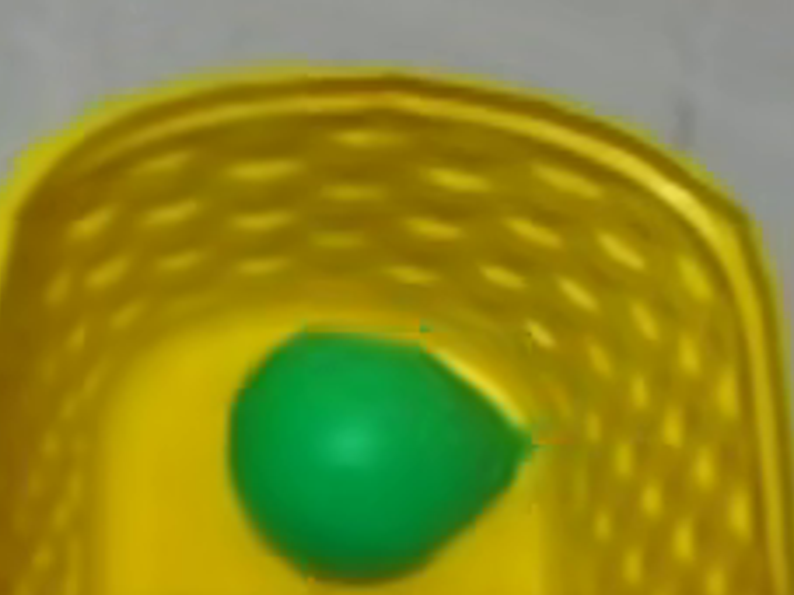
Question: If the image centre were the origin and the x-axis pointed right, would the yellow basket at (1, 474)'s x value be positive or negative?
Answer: negative

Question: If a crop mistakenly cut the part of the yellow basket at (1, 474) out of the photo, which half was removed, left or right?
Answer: left

